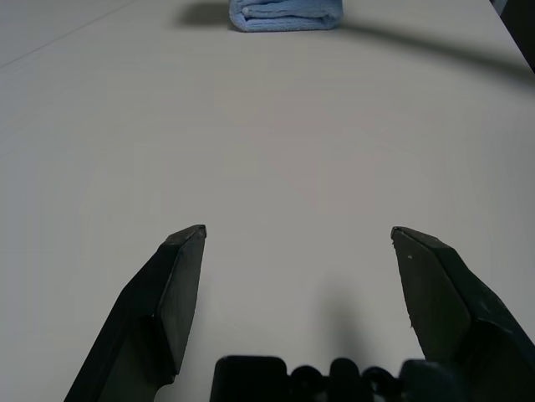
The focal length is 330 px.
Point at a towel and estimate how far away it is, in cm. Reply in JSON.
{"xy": [252, 16], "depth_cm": 45.1}
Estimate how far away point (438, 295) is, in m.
0.088
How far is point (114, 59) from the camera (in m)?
0.395
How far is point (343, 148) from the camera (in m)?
0.256
